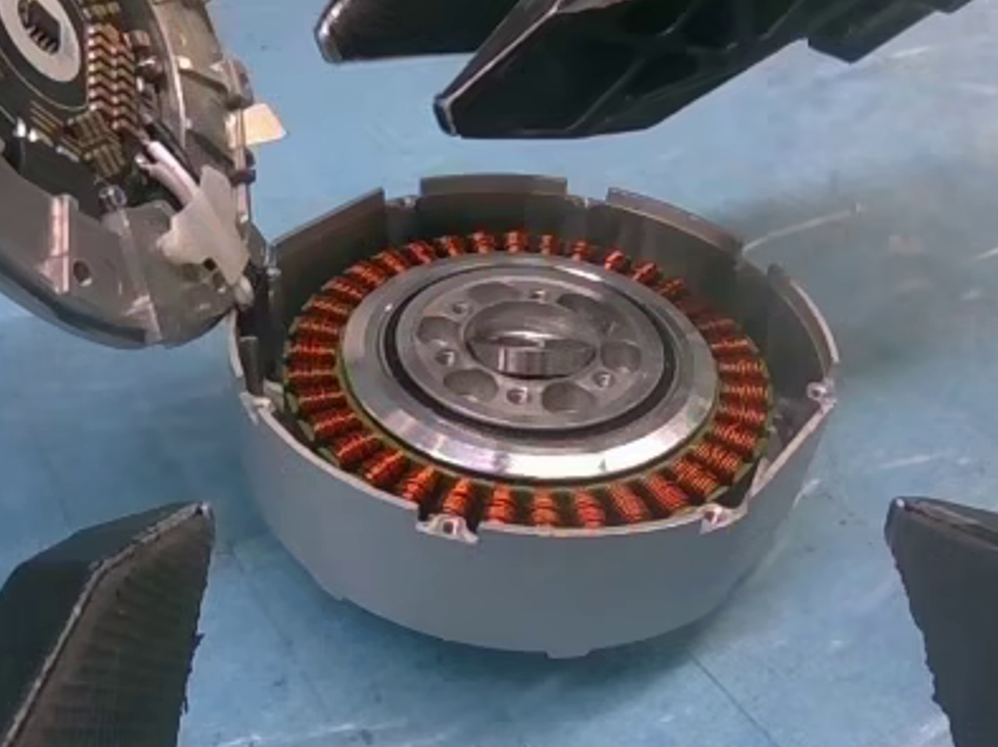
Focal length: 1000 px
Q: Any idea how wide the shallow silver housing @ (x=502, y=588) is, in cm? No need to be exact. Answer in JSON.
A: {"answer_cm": 9}
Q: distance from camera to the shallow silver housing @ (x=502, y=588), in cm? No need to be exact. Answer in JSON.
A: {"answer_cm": 13}
